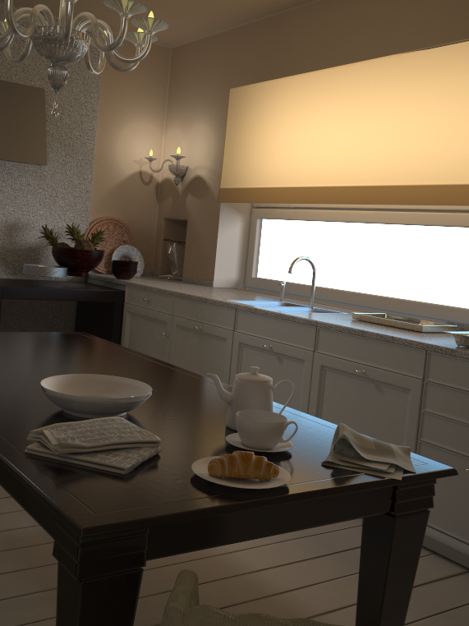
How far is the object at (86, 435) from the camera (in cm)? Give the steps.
Endpoints: (28, 440), (144, 429)
True size ≈ 24.6 cm
Apparent size = sqrt((144 - 28)^2 + (440 - 429)^2) = 117 px
Focal length ≈ 730 px
Distance = focal length * true size / apparent size = 730 * 24.6 / 117 = 153.5 cm
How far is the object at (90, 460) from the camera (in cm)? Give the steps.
Endpoints: (25, 450), (156, 455)
True size ≈ 27.1 cm
Apparent size = sqrt((156 - 25)^2 + (455 - 450)^2) = 131 px
Distance = focal length * true size / apparent size = 730 * 27.1 / 131 = 151.0 cm
